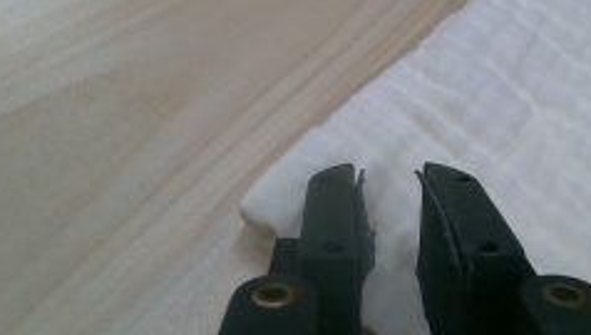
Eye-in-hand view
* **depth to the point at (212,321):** 4 inches
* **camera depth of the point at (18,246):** 4 inches
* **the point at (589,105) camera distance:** 6 inches
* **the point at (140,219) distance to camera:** 5 inches
